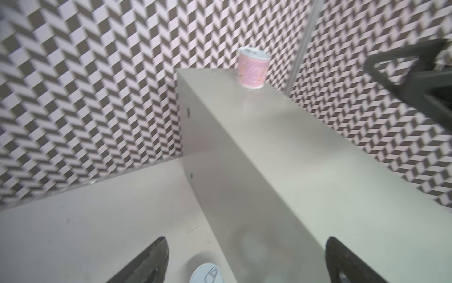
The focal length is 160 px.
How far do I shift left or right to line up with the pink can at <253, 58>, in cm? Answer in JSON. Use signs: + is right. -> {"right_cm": 3.0}
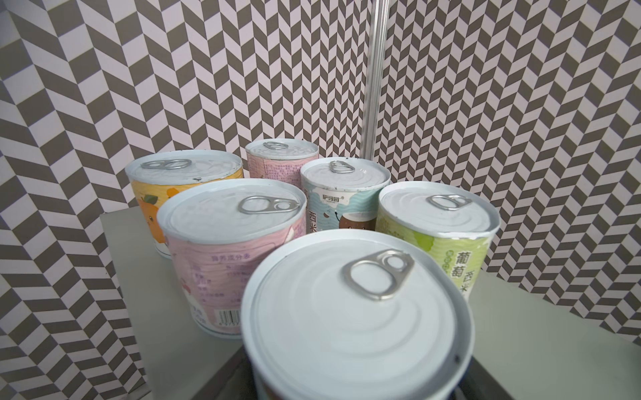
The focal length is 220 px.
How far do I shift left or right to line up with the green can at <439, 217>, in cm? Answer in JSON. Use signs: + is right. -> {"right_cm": 5.9}
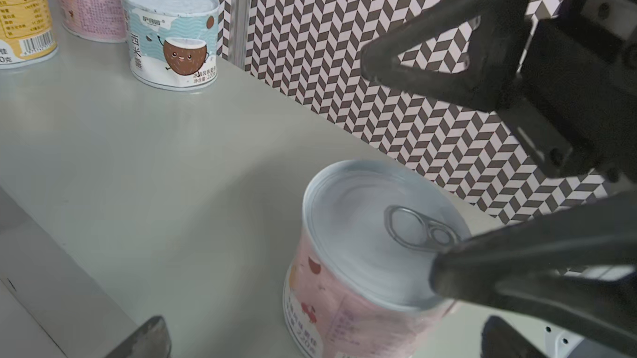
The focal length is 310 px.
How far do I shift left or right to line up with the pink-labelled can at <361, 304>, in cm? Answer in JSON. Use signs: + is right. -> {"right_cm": 1.6}
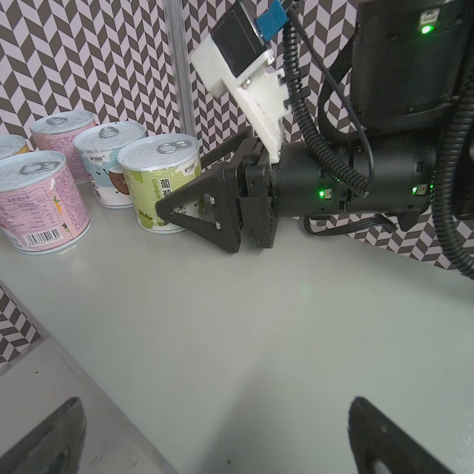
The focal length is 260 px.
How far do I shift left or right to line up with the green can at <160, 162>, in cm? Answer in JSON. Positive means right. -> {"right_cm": -4.1}
